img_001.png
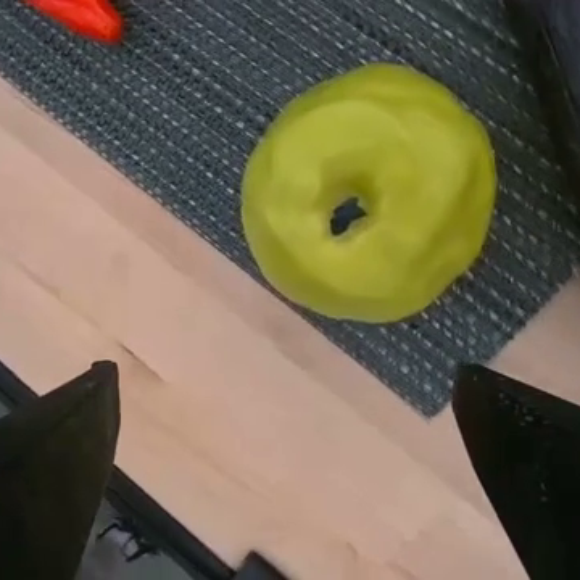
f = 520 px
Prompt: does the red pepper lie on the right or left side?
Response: left

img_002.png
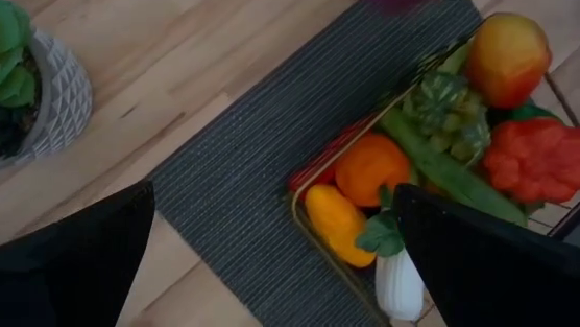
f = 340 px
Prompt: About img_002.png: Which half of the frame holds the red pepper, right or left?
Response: right

